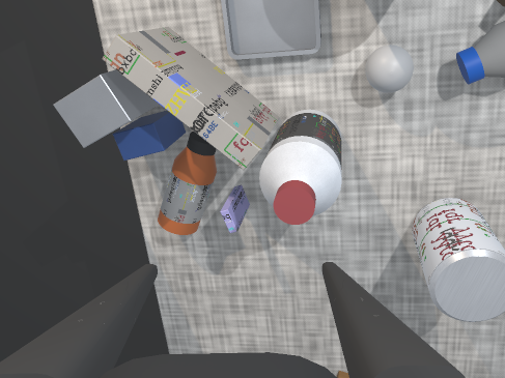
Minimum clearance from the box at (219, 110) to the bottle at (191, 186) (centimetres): 3.2
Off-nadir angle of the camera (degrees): 26
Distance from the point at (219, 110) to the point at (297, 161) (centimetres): 7.8
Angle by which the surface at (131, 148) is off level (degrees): 0
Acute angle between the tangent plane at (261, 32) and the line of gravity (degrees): 90
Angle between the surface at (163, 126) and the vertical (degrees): 0
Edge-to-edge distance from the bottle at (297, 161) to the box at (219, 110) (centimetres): 0.7
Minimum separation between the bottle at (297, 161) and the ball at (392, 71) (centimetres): 5.2
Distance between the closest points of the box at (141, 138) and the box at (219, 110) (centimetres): 3.9
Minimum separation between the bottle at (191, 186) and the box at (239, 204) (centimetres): 2.1
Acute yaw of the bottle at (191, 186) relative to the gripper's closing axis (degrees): 70
